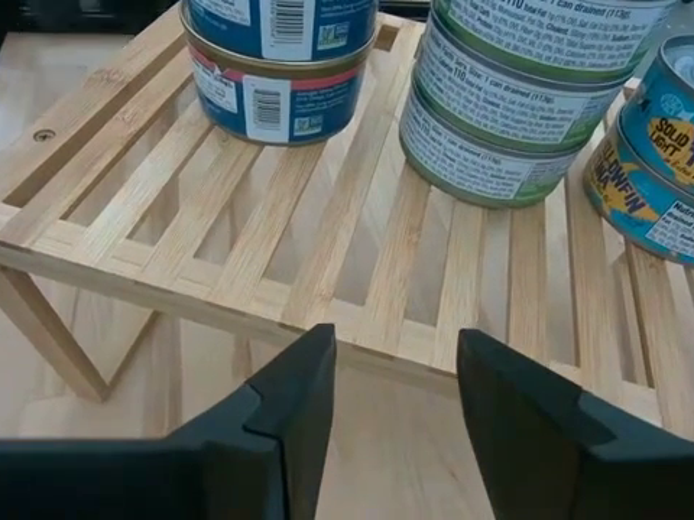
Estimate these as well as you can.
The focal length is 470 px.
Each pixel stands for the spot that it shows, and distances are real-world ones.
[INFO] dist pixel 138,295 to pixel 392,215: 0.106 m
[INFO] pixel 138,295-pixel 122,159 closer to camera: pixel 138,295
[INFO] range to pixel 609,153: 0.207 m
